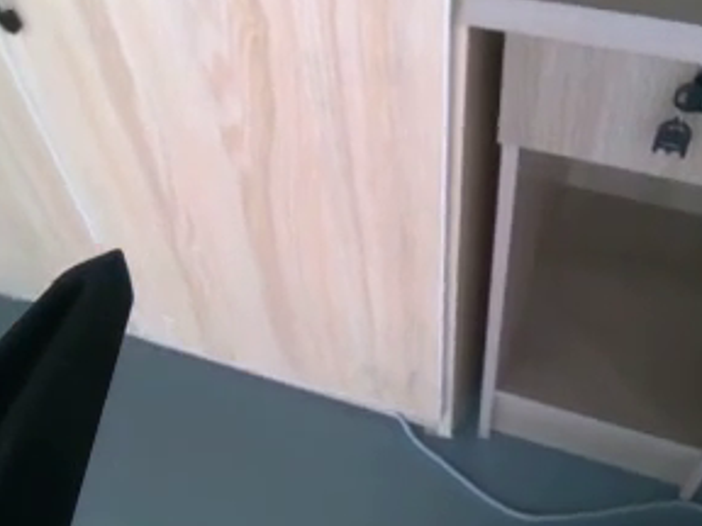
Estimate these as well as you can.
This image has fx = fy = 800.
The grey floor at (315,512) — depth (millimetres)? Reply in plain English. It's roughly 1040 millimetres from the lens.
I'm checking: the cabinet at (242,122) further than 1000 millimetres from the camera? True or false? False.
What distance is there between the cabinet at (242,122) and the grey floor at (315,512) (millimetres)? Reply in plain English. Estimated: 559 millimetres.
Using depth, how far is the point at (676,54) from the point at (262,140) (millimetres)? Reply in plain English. roughly 353 millimetres
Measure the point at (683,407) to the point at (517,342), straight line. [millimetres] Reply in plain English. 222 millimetres or so.
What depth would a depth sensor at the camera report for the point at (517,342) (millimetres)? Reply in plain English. The depth is 1058 millimetres.
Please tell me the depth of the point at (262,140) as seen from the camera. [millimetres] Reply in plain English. Its depth is about 729 millimetres.
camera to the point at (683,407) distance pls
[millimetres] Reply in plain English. Roughly 987 millimetres from the viewpoint.
